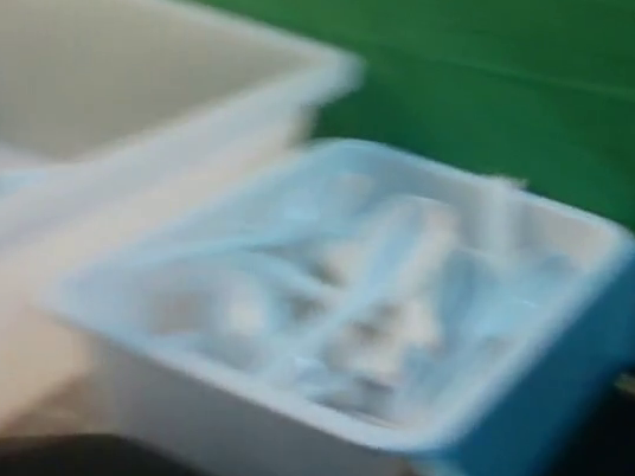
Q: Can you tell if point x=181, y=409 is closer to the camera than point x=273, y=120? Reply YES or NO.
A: YES
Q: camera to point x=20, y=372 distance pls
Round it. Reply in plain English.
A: 22 in, roughly.
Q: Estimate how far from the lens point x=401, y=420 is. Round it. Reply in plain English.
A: It's about 19 in away.
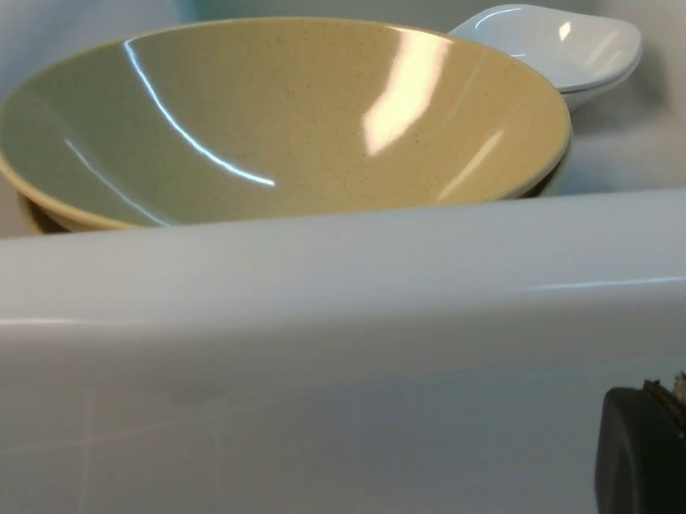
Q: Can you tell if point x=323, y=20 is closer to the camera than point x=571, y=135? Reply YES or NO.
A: NO
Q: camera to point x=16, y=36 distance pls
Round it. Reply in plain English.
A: 12 in, roughly.
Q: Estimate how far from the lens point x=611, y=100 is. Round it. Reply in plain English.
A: It's about 19 in away.
